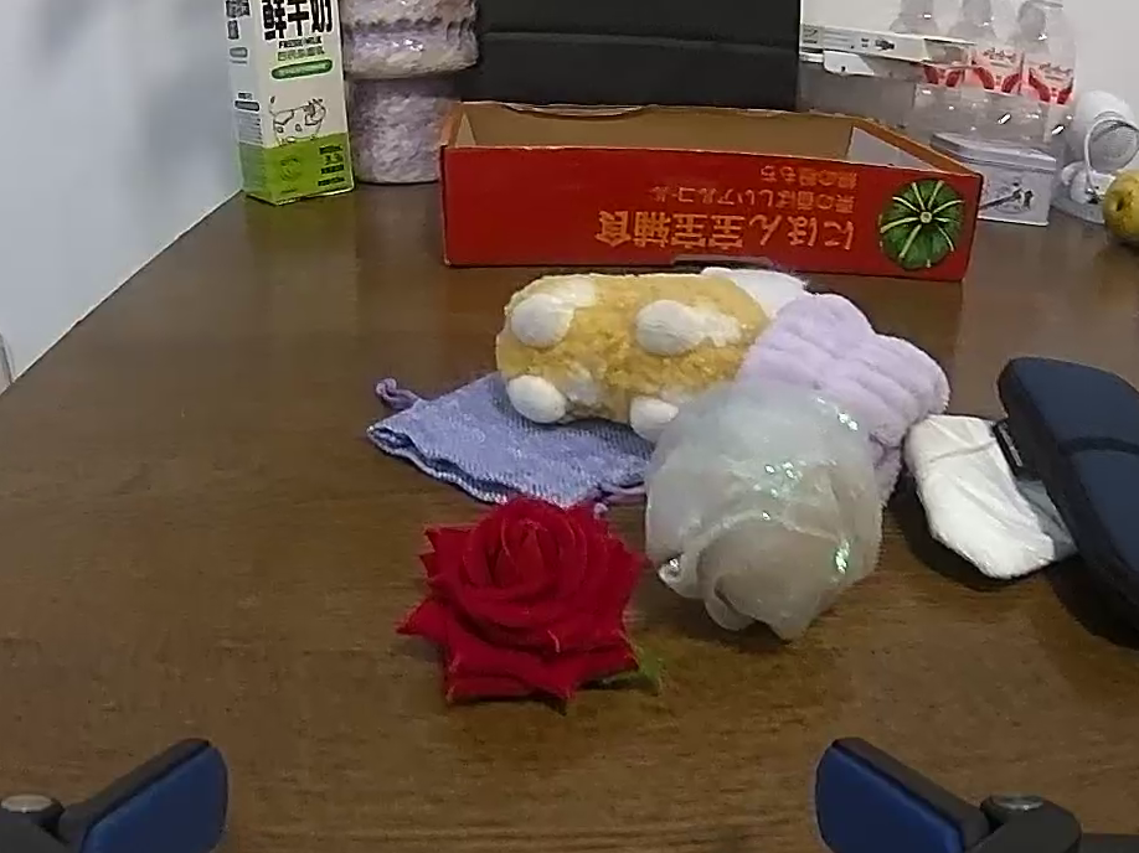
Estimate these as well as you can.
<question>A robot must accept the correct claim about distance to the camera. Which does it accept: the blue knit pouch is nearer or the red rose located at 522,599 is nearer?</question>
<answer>the red rose is nearer</answer>
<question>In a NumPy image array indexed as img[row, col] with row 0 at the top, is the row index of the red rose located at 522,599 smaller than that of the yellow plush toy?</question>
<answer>no</answer>
